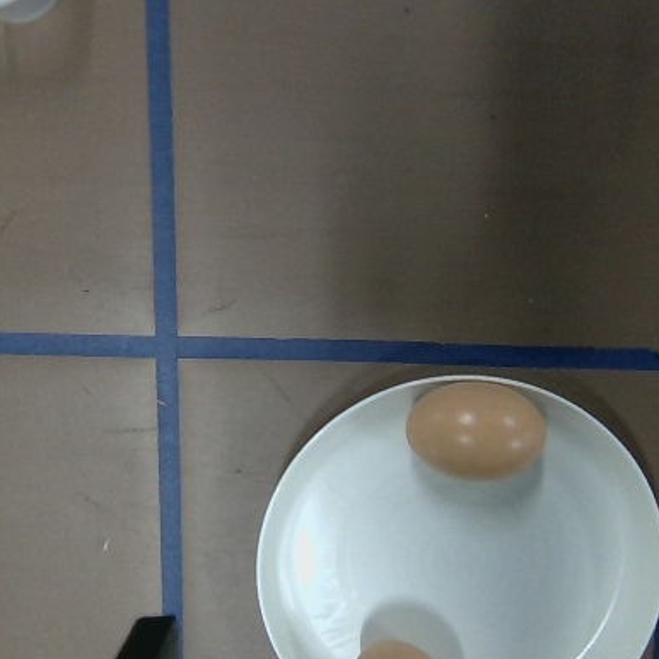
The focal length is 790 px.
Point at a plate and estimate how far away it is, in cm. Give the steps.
Position in the image: (526, 577)
Opposite edges: (266, 520), (658, 612)
Apparent size = √((658 - 266)² + (612 - 520)²) = 403 px
Physical size ≈ 18.3 cm
Distance = focal length · physical size / apparent size = 790 · 18.3 / 403 = 35.9 cm
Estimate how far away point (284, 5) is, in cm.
32.5
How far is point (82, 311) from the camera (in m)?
0.35
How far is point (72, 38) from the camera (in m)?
0.33
